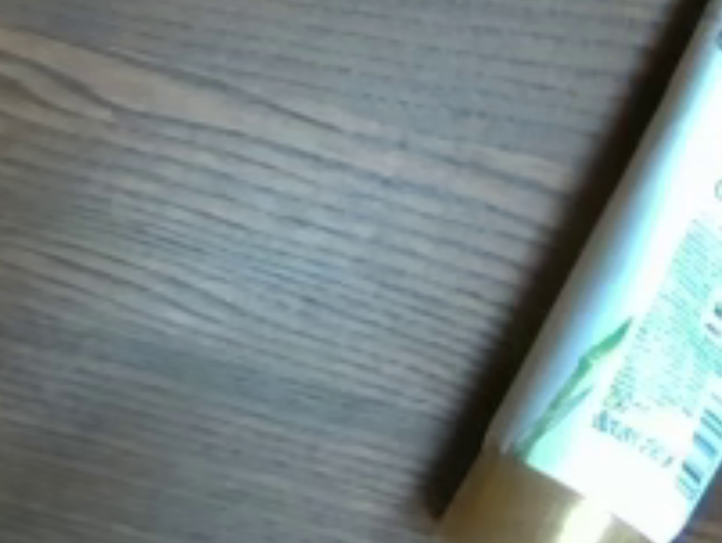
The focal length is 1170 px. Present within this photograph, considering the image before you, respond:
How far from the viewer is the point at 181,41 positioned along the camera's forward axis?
1.015 ft

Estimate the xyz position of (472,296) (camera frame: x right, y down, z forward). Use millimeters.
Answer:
(28, 7, 328)

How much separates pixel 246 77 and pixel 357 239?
0.053 m

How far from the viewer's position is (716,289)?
0.987ft

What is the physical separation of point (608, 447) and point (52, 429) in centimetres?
13.8

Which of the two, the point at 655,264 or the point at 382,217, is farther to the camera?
the point at 382,217

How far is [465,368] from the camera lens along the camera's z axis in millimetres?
328

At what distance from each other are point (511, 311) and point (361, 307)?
0.041m

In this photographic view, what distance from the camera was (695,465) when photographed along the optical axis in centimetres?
30.5

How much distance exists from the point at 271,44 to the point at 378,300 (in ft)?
0.244

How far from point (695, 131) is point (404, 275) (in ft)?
0.261

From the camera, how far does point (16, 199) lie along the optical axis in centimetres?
29.8

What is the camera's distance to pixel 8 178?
0.977 feet

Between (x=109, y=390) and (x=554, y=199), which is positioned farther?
(x=554, y=199)

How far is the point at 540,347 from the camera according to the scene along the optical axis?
0.306 meters

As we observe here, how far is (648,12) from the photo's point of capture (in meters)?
0.341

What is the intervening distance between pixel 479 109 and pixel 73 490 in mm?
150

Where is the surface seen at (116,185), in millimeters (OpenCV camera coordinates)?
(-65, -23, 305)

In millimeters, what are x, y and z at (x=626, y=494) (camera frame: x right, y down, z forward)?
(61, 53, 294)

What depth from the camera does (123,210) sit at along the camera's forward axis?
1.001ft
